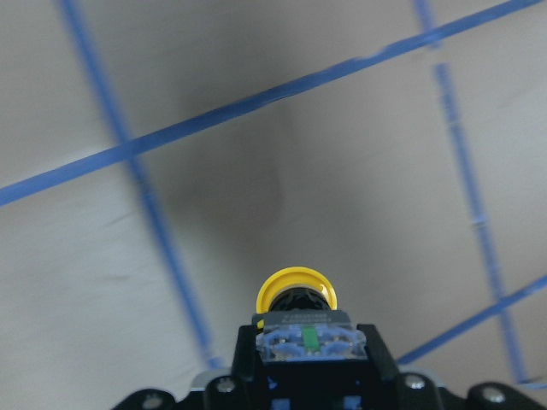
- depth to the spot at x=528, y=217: 0.352 m.
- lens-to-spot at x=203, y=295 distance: 0.284 m.
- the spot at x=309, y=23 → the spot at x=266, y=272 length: 0.184 m.
